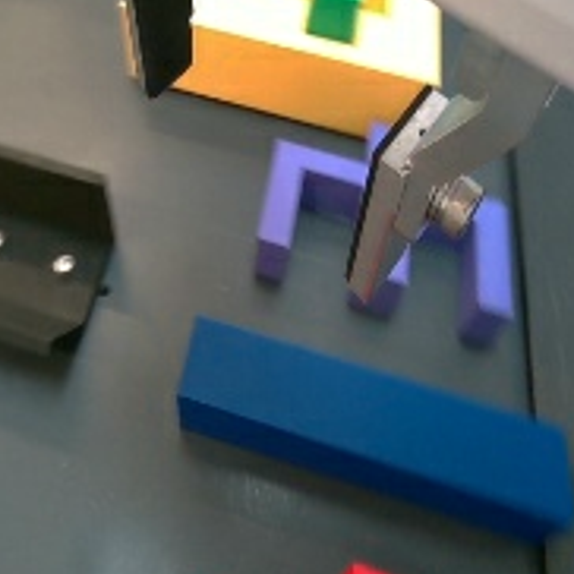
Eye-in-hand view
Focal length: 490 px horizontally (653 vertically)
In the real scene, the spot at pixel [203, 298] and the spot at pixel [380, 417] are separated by 12 centimeters, point to point.
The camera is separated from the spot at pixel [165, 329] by 31 centimeters.
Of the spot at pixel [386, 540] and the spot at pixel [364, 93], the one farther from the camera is the spot at pixel [364, 93].
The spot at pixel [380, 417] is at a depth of 26 centimeters.
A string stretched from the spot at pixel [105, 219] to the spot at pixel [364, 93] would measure 20 centimeters.
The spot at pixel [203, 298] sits 32 centimeters from the camera.
